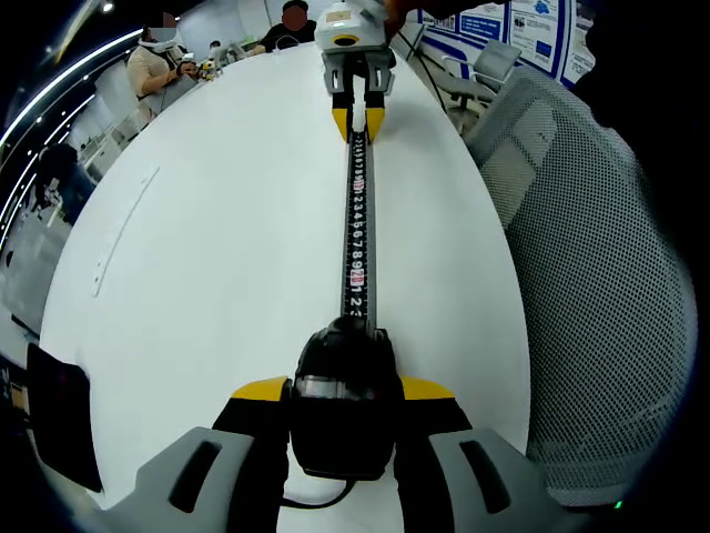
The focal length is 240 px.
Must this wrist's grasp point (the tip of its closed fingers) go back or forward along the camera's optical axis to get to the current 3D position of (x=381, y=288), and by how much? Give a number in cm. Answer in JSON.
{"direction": "forward", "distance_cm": 7.6}

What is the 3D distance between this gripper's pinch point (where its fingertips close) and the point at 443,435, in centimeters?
6.3

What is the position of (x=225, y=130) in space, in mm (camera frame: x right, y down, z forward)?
(-257, -290, 369)

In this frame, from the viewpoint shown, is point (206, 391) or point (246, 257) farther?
point (246, 257)

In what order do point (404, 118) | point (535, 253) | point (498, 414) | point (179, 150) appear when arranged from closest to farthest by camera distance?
1. point (498, 414)
2. point (535, 253)
3. point (404, 118)
4. point (179, 150)

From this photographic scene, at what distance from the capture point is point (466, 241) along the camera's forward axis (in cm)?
20.3

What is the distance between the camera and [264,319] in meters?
0.19

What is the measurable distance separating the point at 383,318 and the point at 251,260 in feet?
0.44

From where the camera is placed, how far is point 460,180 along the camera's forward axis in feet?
0.78

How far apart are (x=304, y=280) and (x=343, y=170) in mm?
143

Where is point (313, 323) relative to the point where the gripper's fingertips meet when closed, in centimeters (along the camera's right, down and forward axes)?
(-3.4, -1.7, 6.8)

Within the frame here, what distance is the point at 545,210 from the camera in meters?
0.17

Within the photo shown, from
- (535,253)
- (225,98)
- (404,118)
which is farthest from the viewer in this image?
(225,98)

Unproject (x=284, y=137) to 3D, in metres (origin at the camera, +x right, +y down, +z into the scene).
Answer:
(-0.104, -0.210, 0.314)

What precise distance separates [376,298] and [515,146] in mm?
251

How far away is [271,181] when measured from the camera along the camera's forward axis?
26.5 centimetres

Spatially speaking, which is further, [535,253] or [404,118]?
[404,118]

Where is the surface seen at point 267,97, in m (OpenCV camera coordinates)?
(-0.202, -0.424, 0.430)

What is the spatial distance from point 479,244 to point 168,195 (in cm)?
45.4

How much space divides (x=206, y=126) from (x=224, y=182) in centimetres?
31.4

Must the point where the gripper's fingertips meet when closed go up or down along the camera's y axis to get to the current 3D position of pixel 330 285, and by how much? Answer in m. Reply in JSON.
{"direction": "up", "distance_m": 0.047}

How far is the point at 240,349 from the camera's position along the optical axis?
0.577 feet

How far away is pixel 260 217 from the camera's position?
23.9 centimetres

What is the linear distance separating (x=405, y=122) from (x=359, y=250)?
9.60 inches

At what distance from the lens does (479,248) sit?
0.20 metres

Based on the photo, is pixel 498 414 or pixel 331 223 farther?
pixel 331 223

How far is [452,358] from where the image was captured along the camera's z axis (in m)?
0.16
